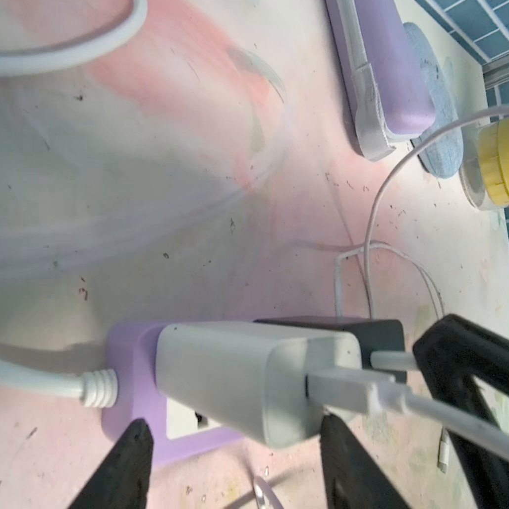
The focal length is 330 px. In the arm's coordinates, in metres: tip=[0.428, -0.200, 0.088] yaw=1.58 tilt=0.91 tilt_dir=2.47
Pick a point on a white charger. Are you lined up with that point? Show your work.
White charger: at (254, 377)
Going straight down, the gripper lands at: (235, 421)
Gap right in the image ~ -0.001 m
Gap up in the image ~ 0.013 m
Image right, in the arm's axes = (cos(yaw), sin(yaw)) = (cos(1.58), sin(1.58)) = (-0.009, 1.000)
Image up, in the arm's axes = (-sin(yaw), cos(yaw)) = (-1.000, -0.009)
Move = gap right * image right + gap up * image up = -0.001 * (-0.009, 1.000) + 0.013 * (-1.000, -0.009) = (-0.013, -0.001) m
Goal = tip + move = (0.428, -0.200) + (-0.013, -0.001) = (0.415, -0.201) m
Length of the move = sqrt((-0.013)**2 + (-0.001)**2) = 0.013 m
Lined up (within 0.02 m)? 0.013 < 0.02, so yes
